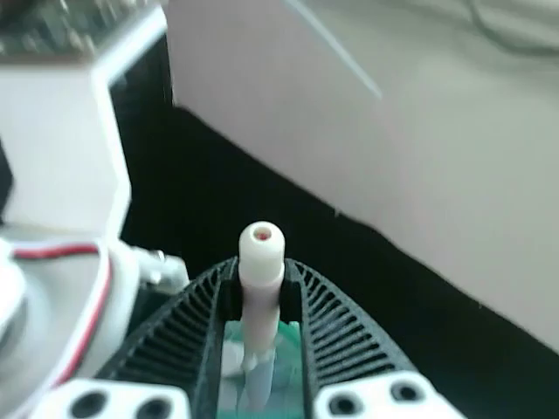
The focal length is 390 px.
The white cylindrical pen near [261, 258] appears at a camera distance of 11.5 centimetres.
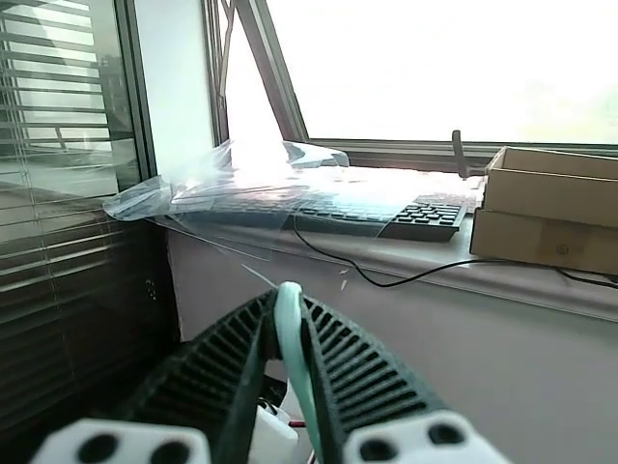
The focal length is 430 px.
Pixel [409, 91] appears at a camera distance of 103.2 centimetres.
